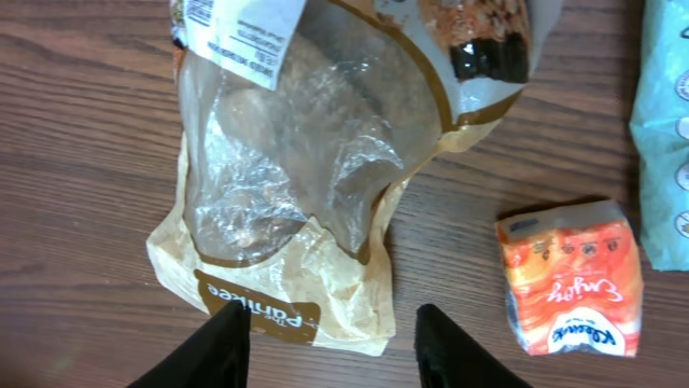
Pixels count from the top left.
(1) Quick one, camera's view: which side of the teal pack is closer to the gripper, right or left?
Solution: left
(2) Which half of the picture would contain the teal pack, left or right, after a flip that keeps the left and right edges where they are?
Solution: right
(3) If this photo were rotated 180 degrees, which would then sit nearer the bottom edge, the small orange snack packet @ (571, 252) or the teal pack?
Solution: the teal pack
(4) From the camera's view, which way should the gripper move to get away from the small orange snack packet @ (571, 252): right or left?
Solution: left
